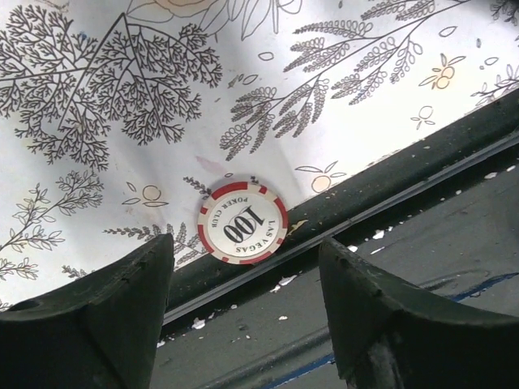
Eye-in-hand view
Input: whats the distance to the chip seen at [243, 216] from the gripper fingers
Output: Estimated at 1.2 centimetres.
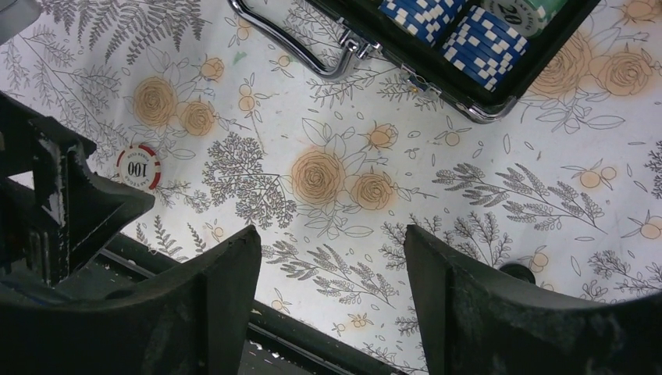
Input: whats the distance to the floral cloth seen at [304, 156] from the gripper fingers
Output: Estimated at 11.1 centimetres.
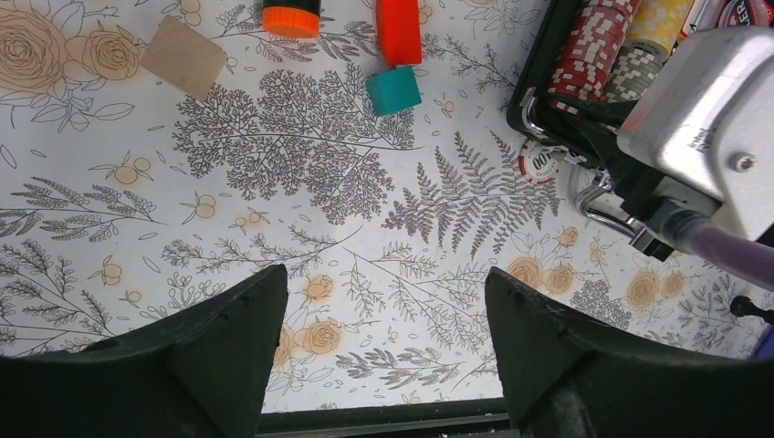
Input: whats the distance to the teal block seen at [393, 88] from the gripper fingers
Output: Estimated at 14.1 centimetres.
